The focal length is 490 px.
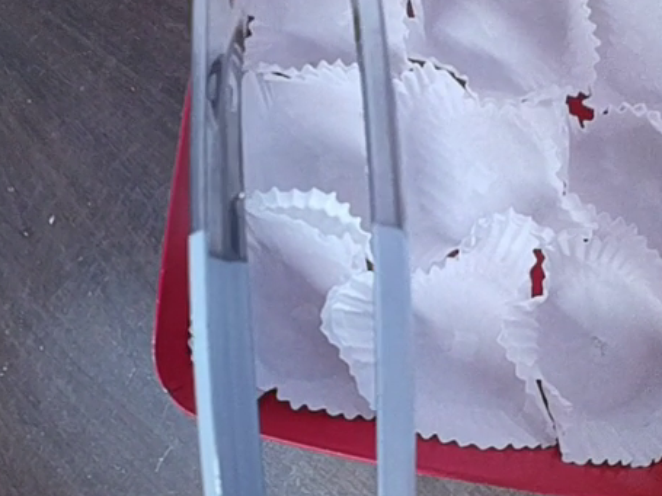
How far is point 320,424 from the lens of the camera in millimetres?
147

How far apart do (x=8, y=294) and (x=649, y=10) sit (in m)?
0.32

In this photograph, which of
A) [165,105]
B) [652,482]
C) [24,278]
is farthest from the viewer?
[24,278]

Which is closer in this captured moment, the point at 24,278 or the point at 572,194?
the point at 572,194

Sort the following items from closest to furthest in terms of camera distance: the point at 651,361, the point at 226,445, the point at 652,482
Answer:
1. the point at 226,445
2. the point at 652,482
3. the point at 651,361

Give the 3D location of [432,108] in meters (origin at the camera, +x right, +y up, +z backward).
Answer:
(0.034, 0.047, -0.158)

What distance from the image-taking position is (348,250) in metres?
0.16

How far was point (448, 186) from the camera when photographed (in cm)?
15.9

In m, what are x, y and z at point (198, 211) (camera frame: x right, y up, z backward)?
(-0.018, 0.005, -0.065)

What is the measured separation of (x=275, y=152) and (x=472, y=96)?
6.8 cm

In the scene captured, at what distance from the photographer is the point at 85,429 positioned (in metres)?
0.22

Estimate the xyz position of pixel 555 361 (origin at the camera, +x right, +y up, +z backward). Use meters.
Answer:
(0.072, -0.035, -0.145)

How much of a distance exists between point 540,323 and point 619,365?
33 mm

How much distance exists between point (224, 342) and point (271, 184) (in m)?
0.11

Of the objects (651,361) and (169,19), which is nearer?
(651,361)

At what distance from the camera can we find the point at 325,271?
165 mm

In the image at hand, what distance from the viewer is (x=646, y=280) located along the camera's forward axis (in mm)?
136

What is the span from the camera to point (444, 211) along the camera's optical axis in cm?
15.9

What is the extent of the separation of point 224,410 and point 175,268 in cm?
8.9

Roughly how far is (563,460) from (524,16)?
148 mm

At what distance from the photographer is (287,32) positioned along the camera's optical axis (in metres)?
0.17

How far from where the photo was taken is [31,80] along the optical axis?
0.749 feet

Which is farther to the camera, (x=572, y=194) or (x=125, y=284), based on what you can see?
(x=125, y=284)
